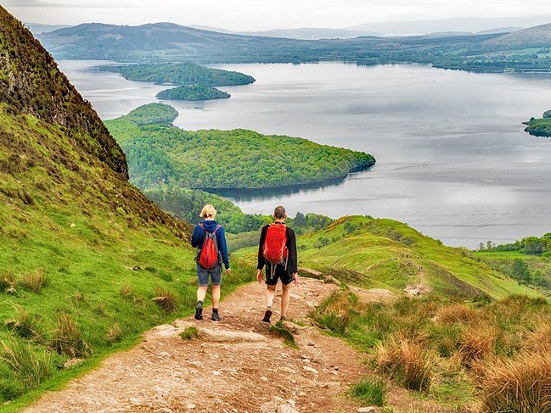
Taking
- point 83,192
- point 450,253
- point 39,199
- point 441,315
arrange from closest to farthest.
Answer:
point 441,315
point 39,199
point 83,192
point 450,253

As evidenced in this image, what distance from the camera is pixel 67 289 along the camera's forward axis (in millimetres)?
11792

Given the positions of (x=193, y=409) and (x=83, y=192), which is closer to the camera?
(x=193, y=409)

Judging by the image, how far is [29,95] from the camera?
24.6 metres

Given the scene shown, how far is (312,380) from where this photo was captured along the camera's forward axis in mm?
9693

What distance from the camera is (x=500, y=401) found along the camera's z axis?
7.66 meters

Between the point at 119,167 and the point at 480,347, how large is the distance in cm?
2183

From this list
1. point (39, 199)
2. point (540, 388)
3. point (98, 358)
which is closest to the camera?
point (540, 388)

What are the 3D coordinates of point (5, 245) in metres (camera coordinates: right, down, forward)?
(-5.66, 0.82, 13.05)

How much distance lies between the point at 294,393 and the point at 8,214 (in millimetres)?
9217

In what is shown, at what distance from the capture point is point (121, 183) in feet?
83.7

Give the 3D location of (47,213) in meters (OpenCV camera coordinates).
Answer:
(-6.36, 0.19, 17.32)

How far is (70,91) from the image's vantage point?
28161mm

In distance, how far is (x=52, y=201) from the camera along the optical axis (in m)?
18.2

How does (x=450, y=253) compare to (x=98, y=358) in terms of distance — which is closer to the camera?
(x=98, y=358)

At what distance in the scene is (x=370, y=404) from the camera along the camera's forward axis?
8.33 m

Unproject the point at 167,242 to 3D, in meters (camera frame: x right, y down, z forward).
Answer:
(-3.73, 1.24, 21.42)

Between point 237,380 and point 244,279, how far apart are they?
9563mm

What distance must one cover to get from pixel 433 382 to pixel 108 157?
22137mm

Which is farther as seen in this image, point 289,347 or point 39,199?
point 39,199

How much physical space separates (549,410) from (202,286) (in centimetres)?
711

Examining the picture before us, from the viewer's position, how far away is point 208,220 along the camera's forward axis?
12.2 metres

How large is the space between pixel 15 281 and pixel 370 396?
6.49 metres
